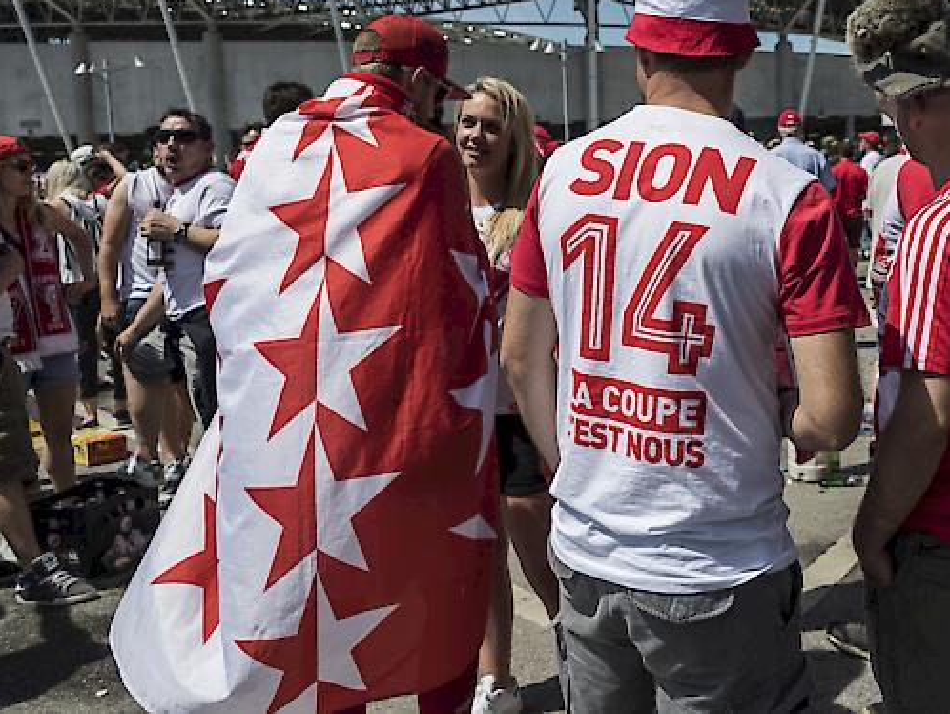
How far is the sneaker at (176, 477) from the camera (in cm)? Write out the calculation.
Edge pixels: (180, 457), (166, 500)
True span parallel to the image plane ≈ 26.4 cm
Span in the image = √((180 - 166)² + (500 - 457)²) = 45 px
Focal length ≈ 1000 px
Distance = focal length × true span / span in the image = 1000 × 26.4 / 45 = 586.7 cm
